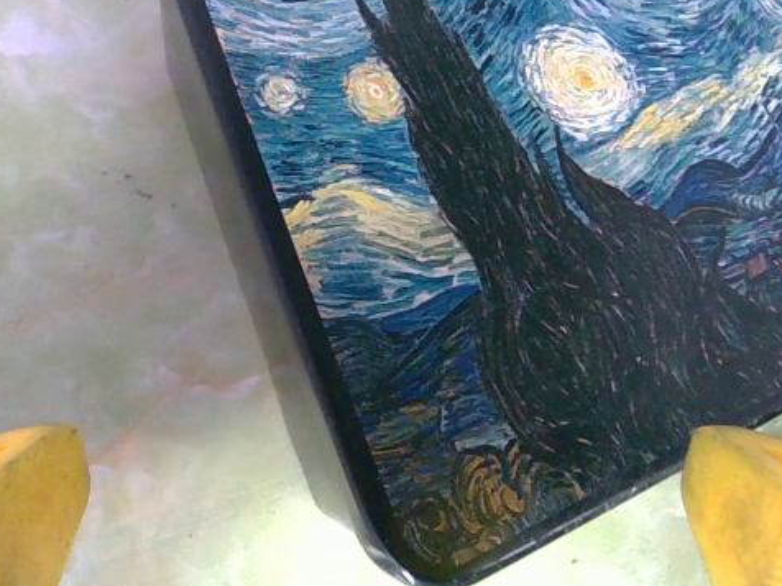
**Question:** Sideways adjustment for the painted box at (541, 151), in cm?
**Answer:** 3.6 centimeters right

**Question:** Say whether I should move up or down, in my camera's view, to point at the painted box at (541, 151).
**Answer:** up

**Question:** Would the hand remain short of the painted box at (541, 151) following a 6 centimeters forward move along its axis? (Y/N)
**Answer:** Y

